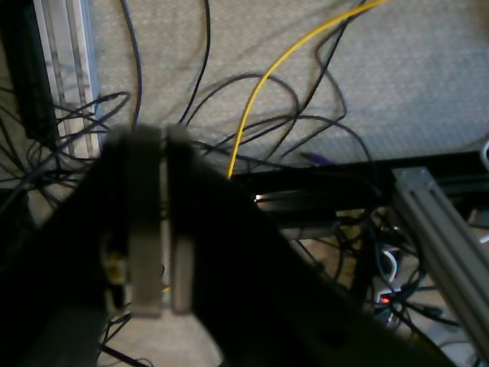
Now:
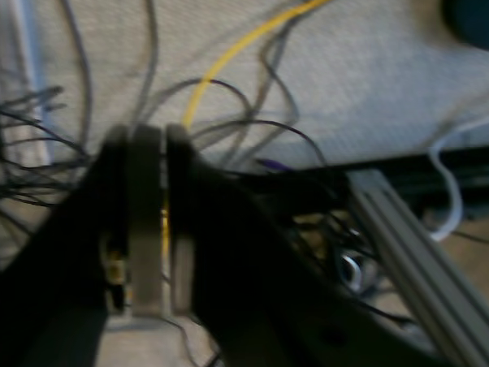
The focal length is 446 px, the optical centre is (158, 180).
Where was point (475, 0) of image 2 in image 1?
out of view
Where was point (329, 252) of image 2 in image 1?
[368, 246]
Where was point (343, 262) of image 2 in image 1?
[382, 257]
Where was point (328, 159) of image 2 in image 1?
[374, 155]
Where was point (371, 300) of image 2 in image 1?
[408, 293]
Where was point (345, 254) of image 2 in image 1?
[385, 249]
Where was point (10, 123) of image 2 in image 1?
[65, 116]
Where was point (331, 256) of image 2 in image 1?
[370, 250]
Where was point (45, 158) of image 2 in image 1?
[94, 147]
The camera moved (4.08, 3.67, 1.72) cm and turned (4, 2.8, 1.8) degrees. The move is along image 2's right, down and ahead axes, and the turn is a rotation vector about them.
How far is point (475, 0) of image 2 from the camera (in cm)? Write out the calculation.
In image 1: out of view, so can't triangulate
Estimated depth ≈ 64.3 cm
